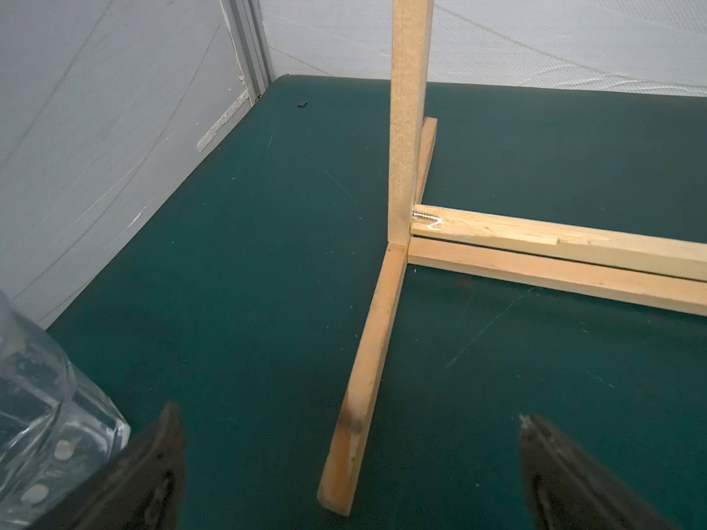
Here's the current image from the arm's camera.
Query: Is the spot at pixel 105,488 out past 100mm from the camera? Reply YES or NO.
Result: NO.
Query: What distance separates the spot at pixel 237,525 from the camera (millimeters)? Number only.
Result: 147
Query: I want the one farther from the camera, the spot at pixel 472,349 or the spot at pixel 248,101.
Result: spot at pixel 248,101
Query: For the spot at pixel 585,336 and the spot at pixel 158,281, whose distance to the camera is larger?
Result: spot at pixel 158,281
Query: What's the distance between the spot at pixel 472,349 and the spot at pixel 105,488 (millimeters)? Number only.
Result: 160
